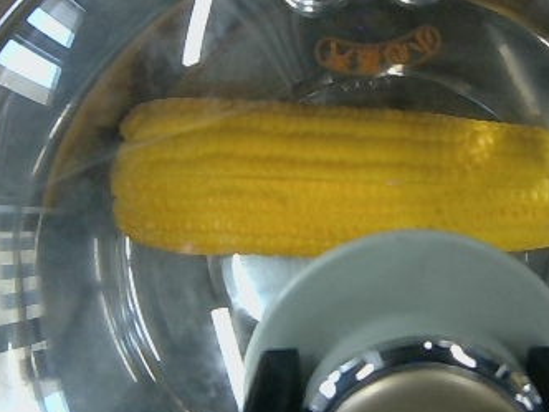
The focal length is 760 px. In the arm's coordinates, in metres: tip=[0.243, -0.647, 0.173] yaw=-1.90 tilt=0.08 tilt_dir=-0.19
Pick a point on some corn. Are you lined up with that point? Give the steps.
Corn: at (214, 176)
Going straight down, the gripper lands at: (413, 388)
Offset right in the image: about -0.055 m
Offset up in the image: about 0.037 m
Image right, in the arm's axes = (cos(yaw), sin(yaw)) = (cos(-1.90), sin(-1.90)) = (-0.323, -0.946)
Image up, in the arm's axes = (-sin(yaw), cos(yaw)) = (0.946, -0.323)
Move = offset right * image right + offset up * image up = -0.055 * (-0.323, -0.946) + 0.037 * (0.946, -0.323) = (0.053, 0.040) m
Goal = tip + move = (0.243, -0.647) + (0.053, 0.040) = (0.296, -0.607) m
Length of the move = sqrt(0.053^2 + 0.040^2) = 0.066 m
Lined up (within 0.02 m)? 0.066 >= 0.02, so no
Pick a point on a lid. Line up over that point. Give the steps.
Lid: at (463, 2)
Going straight down, the gripper lands at: (413, 388)
Offset right in the image: about 0.021 m
Offset up in the image: about 0.089 m
Image right, in the arm's axes = (cos(yaw), sin(yaw)) = (cos(-1.90), sin(-1.90)) = (-0.323, -0.946)
Image up, in the arm's axes = (-sin(yaw), cos(yaw)) = (0.946, -0.323)
Move = offset right * image right + offset up * image up = 0.021 * (-0.323, -0.946) + 0.089 * (0.946, -0.323) = (0.077, -0.049) m
Goal = tip + move = (0.243, -0.647) + (0.077, -0.049) = (0.320, -0.696) m
Length of the move = sqrt(0.077^2 + (-0.049)^2) = 0.091 m
Lined up before the move (within 0.02 m)? 0.091 >= 0.02, so no
